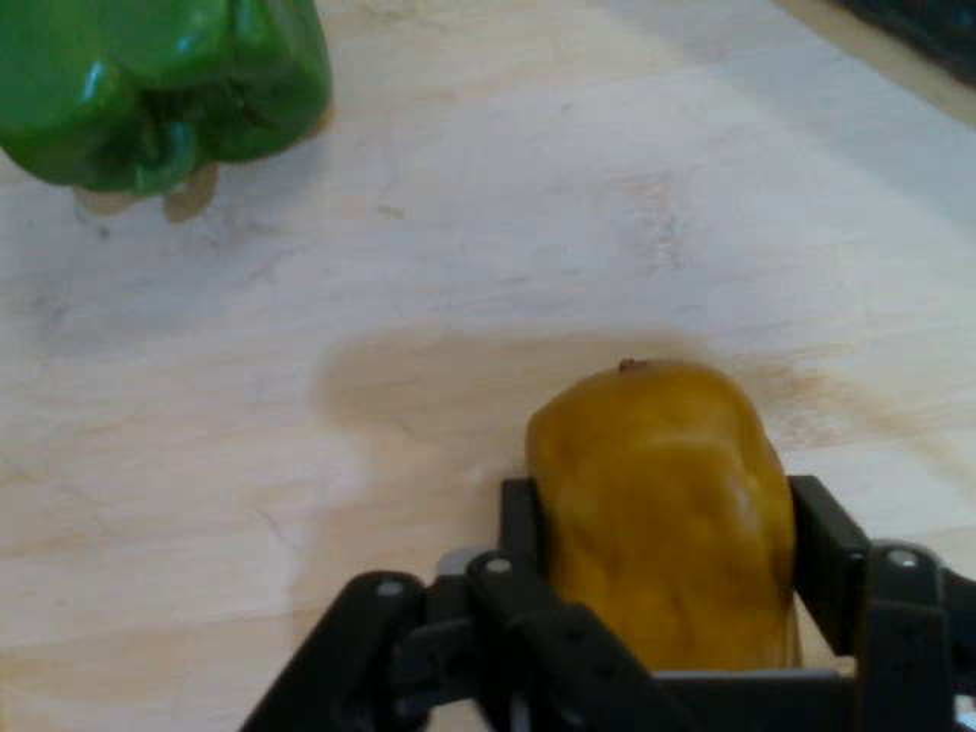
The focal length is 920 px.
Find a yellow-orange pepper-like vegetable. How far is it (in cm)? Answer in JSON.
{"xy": [667, 513], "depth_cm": 15.5}
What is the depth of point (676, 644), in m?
0.152
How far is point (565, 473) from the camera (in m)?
0.163
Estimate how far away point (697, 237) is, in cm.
21.2
